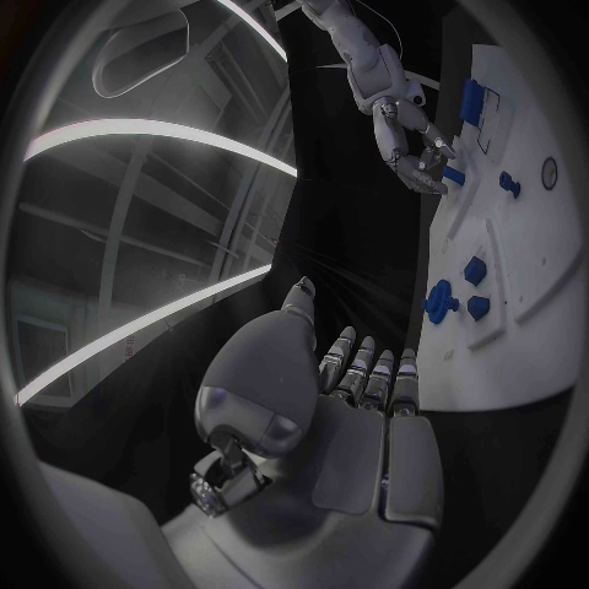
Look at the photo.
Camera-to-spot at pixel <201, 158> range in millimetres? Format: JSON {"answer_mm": 1988}
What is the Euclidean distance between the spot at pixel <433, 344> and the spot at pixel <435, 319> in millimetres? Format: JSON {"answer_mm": 28}
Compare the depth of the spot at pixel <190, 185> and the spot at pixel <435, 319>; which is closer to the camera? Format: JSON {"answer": "spot at pixel <435, 319>"}
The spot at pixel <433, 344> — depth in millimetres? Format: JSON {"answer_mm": 188}
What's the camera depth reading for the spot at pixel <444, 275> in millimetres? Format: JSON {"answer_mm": 204}
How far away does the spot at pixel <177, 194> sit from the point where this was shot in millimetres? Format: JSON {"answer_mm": 1867}
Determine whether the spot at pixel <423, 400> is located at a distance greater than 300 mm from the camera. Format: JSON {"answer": false}
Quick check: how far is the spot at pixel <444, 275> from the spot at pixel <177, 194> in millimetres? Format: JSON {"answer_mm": 2781}
